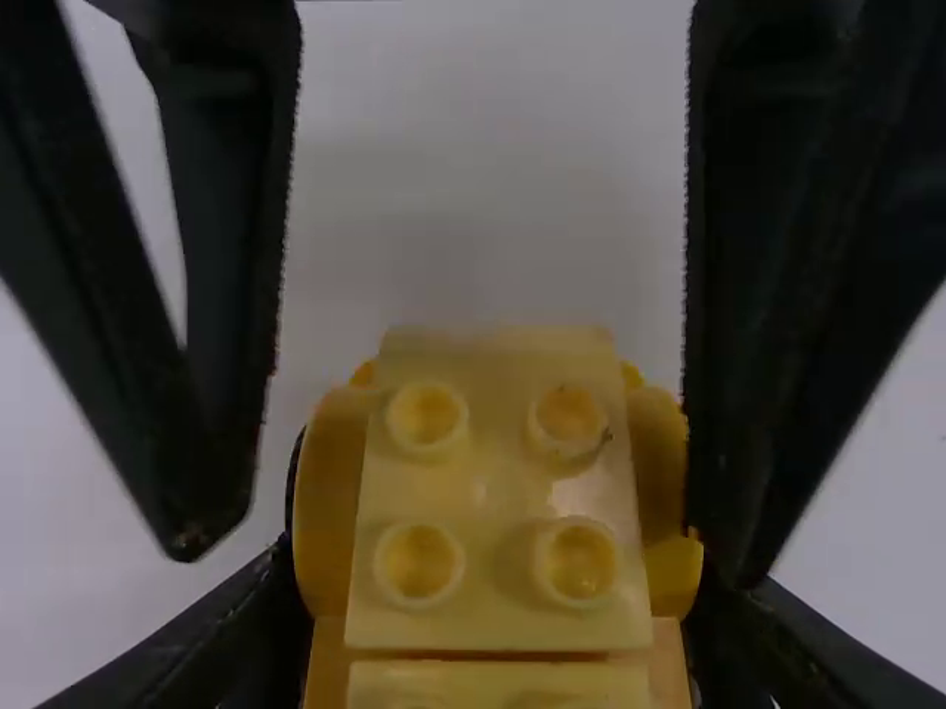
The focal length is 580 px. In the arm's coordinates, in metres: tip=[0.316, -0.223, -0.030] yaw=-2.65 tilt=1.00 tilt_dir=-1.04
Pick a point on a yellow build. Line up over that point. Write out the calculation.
Yellow build: at (494, 495)
Spot straight below the gripper: (488, 569)
Offset right in the image: about 0.003 m
Offset up in the image: about 0.003 m
Image right, in the arm's axes = (cos(yaw), sin(yaw)) = (cos(-2.65), sin(-2.65)) = (-0.882, -0.472)
Image up, in the arm's axes = (-sin(yaw), cos(yaw)) = (0.472, -0.882)
Move = offset right * image right + offset up * image up = 0.003 * (-0.882, -0.472) + 0.003 * (0.472, -0.882) = (-0.001, -0.004) m
Goal = tip + move = (0.316, -0.223) + (-0.001, -0.004) = (0.315, -0.227) m
Distance to move = sqrt((-0.001)^2 + (-0.004)^2) = 0.004 m
Lined up to begin with (within 0.02 m)? 0.004 < 0.02, so yes
